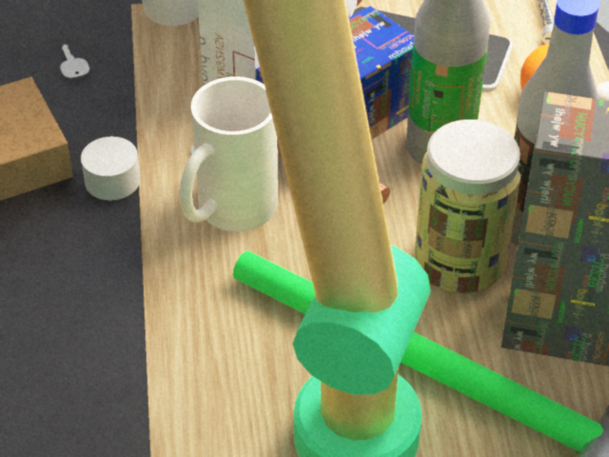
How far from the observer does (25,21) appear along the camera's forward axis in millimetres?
1352

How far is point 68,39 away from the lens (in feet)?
4.375

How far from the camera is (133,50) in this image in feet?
4.336

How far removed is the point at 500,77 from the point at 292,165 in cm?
51.7

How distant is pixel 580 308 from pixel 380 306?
0.210 metres

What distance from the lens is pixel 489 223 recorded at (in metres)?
1.059

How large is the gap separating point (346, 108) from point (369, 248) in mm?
107

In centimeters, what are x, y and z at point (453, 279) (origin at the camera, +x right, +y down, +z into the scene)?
(11.6, 4.0, 110.4)

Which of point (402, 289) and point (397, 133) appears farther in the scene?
point (397, 133)

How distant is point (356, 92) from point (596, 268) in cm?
29.2

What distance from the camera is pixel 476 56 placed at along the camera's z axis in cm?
113.3

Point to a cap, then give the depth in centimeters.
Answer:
(110, 168), 117.5 centimeters

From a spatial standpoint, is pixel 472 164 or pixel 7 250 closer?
pixel 472 164

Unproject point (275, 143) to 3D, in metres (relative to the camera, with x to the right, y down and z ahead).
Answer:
(-0.023, -0.068, 1.127)

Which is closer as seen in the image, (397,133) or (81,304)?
(81,304)

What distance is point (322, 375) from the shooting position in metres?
0.924

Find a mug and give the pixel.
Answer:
(231, 156)

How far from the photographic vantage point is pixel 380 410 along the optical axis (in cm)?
96.6

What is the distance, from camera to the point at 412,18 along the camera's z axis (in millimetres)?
1342
